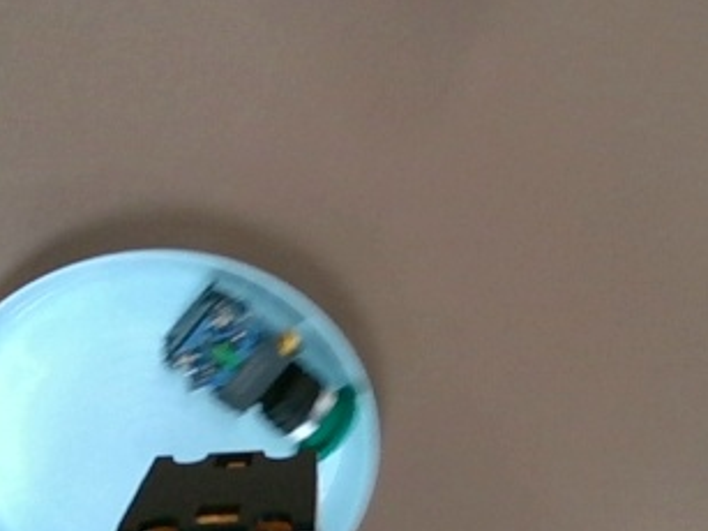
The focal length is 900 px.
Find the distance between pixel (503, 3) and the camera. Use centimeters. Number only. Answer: 35
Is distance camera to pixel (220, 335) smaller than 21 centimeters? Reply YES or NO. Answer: NO
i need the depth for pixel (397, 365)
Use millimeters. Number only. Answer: 392
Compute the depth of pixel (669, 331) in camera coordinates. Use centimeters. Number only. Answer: 42
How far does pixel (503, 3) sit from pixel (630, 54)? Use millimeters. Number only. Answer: 59
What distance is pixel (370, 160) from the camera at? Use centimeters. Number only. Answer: 36
